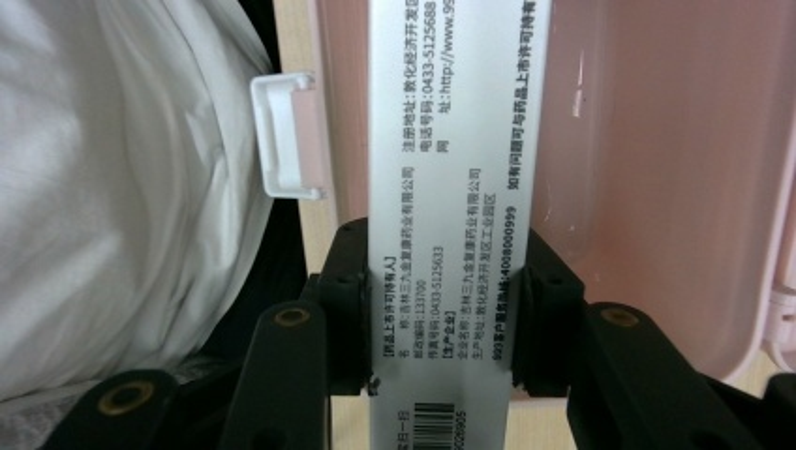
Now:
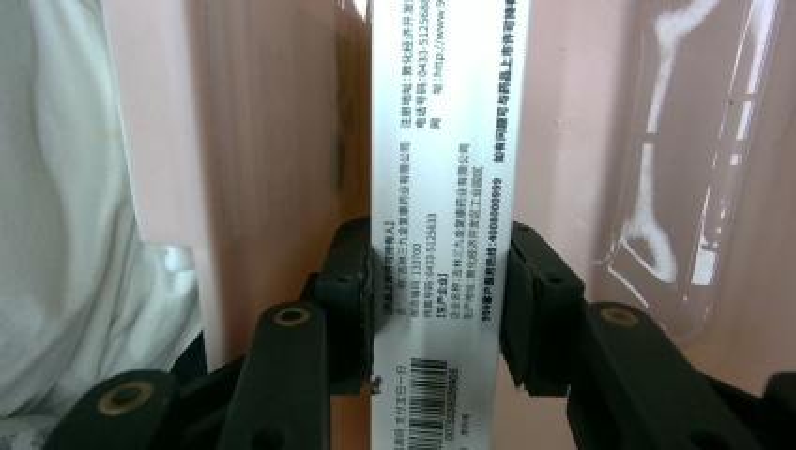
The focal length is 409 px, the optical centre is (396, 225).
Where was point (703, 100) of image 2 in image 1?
[568, 106]
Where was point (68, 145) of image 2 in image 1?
[147, 161]
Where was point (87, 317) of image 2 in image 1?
[156, 290]
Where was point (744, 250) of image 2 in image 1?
[601, 197]
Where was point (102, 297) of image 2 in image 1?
[166, 273]
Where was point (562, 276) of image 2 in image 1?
on the gripper
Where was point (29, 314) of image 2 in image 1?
[127, 284]
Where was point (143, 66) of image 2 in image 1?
[306, 125]
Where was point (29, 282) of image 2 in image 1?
[129, 260]
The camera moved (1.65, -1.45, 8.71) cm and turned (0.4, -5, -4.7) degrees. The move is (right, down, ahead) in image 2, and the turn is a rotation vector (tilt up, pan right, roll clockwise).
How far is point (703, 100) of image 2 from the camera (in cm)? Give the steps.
In image 1: (568, 106)
Lens distortion: small
With the camera's turn undone = (568, 106) rotated by (-0.4, 5, 4.7) degrees = (621, 121)
Shift in x = 621 - 703 = -82 px
Pixels from centre = 621 - 396 = 225 px
Depth = (focal length · move right - pixels from centre · move ahead) / shift = (409 · 1.65 - 225 · 8.71) / (-82) = (674.85 - 1959.75) / (-82) = -1284.9 / (-82) = 15.7 cm
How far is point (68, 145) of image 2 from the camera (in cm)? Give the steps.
In image 1: (147, 161)
Lens distortion: small
With the camera's turn undone = (147, 161) rotated by (-0.4, 5, 4.7) degrees = (199, 149)
Shift in x = 199 - 68 = 131 px
Pixels from centre = 199 - 396 = -197 px
Depth = (focal length · move right - pixels from centre · move ahead) / shift = (409 · 1.65 - (-197) · 8.71) / 131 = (674.85 - (-1715.87)) / 131 = 2390.72 / 131 = 18.2 cm
